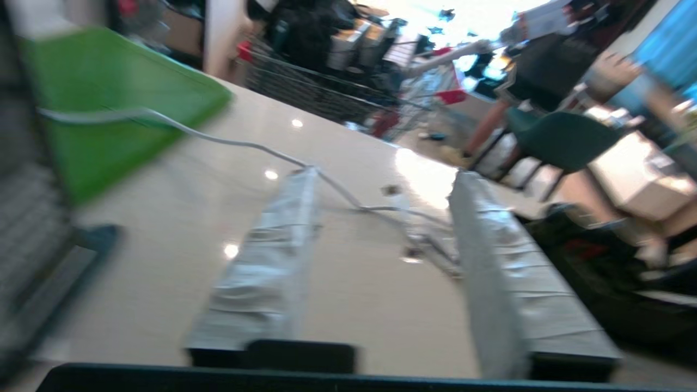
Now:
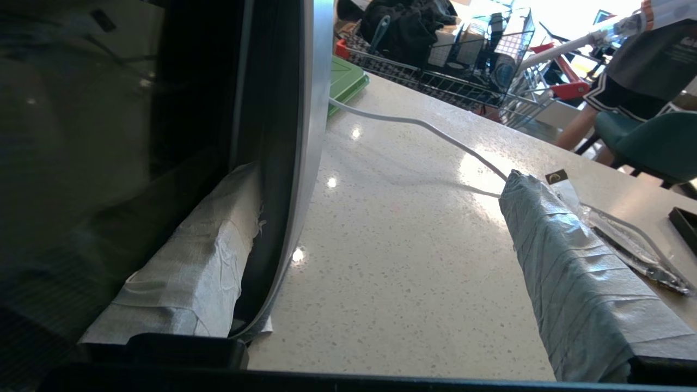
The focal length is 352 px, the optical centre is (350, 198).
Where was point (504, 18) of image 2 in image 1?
[398, 25]
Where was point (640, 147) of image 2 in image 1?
[537, 140]
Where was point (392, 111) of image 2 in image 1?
[255, 130]
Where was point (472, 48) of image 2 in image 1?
[371, 52]
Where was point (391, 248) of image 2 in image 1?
[213, 270]
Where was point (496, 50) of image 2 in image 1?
[385, 58]
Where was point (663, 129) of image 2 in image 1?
[554, 125]
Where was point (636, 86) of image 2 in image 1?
[538, 82]
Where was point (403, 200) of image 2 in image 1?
[240, 221]
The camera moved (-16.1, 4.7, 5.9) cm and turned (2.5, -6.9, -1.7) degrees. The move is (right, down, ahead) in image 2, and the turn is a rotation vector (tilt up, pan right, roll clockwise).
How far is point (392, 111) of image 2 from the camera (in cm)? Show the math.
Match in image 1: (255, 130)
Lens distortion: small
Without the rotation = (255, 130) rotated by (-2.5, 6.9, 1.7) degrees = (302, 145)
Shift in x = 302 - 392 = -90 px
Pixels from centre = 302 - 350 = -48 px
Depth = (focal length * move right - pixels from centre * move ahead) / shift = (352 * (-16.1) - (-48) * 5.9) / (-90) = (-5667.2 - (-283.2)) / (-90) = -5384 / (-90) = 59.8 cm
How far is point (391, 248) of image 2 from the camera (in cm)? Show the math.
Match in image 1: (213, 270)
Lens distortion: small
Without the rotation = (213, 270) rotated by (-2.5, 6.9, 1.7) degrees = (257, 280)
Shift in x = 257 - 391 = -134 px
Pixels from centre = 257 - 350 = -93 px
Depth = (focal length * move right - pixels from centre * move ahead) / shift = (352 * (-16.1) - (-93) * 5.9) / (-134) = (-5667.2 - (-548.7)) / (-134) = -5118.5 / (-134) = 38.2 cm
